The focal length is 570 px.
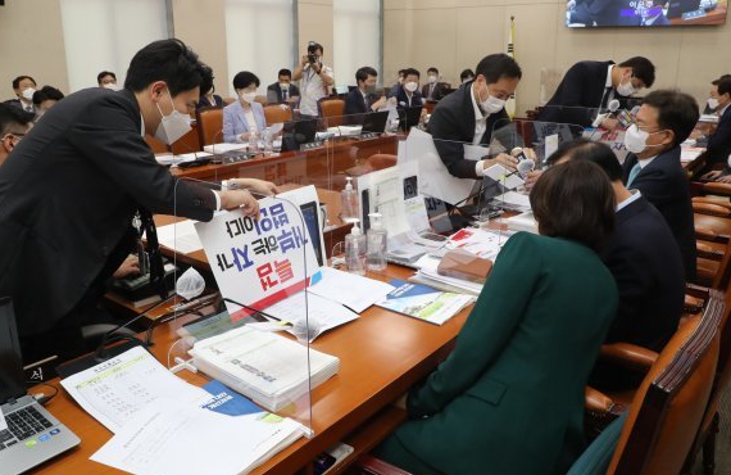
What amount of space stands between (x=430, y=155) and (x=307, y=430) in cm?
166

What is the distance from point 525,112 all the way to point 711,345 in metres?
9.13

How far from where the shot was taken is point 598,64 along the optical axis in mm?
4282

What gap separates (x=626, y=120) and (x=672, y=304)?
5.90 ft

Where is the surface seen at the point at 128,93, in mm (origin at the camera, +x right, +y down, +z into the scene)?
(-678, -414, 1636)

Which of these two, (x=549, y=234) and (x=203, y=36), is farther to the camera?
(x=203, y=36)

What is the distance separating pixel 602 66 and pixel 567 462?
370cm

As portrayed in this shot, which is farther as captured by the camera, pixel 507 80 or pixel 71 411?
pixel 507 80

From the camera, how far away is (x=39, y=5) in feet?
19.8

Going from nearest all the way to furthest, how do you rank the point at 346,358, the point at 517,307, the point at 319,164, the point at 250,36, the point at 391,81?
the point at 517,307 < the point at 346,358 < the point at 319,164 < the point at 250,36 < the point at 391,81

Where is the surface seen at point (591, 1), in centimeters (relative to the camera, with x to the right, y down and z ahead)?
(335, -348, 832)

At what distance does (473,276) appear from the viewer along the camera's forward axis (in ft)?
6.17

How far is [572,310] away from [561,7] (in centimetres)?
881

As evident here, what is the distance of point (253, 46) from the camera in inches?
328

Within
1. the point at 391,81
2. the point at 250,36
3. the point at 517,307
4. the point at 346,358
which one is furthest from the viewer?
the point at 391,81

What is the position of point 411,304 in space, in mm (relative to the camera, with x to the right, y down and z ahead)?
(139, 204, 1735)

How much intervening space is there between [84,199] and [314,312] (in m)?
0.71

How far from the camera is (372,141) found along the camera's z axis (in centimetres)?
257

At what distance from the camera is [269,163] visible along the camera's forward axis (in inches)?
106

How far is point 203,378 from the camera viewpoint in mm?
1346

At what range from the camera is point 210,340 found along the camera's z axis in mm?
1442

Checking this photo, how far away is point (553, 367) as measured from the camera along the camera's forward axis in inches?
48.1

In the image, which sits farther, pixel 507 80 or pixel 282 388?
pixel 507 80
